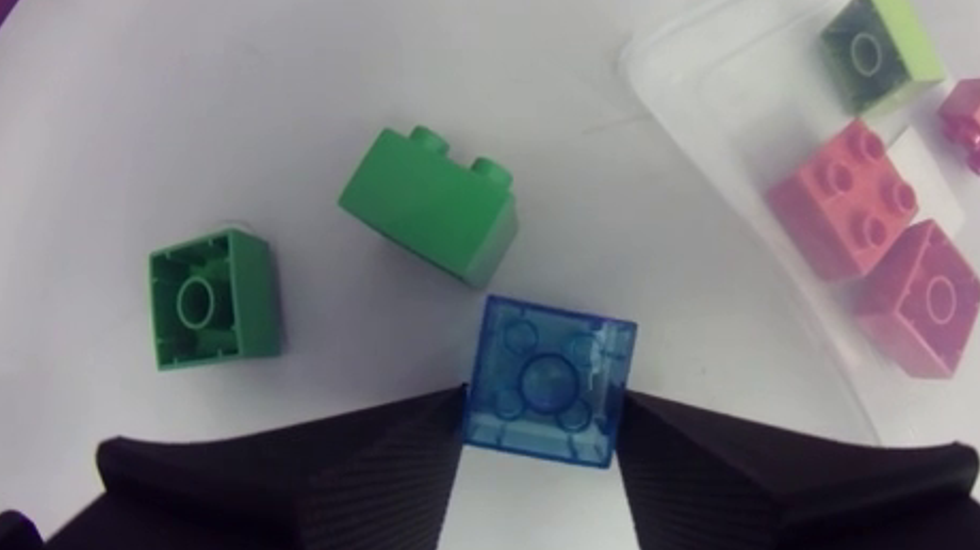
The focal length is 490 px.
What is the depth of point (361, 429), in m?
0.081
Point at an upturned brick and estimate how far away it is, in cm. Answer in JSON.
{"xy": [207, 301], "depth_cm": 10.5}
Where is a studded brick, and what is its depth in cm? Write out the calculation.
Position in the image: (433, 201)
Edge pixels: (407, 251), (457, 164)
Span in the image = √((457 − 407)² + (251 − 164)²) = 100 px
Physical span ≈ 2.0 cm
Depth = focal length × physical span / span in the image = 490 × 2.0 / 100 = 9.8 cm
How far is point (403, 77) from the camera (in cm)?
12.8
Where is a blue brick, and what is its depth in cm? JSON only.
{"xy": [550, 380], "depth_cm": 11.4}
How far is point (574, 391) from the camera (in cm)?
11.4
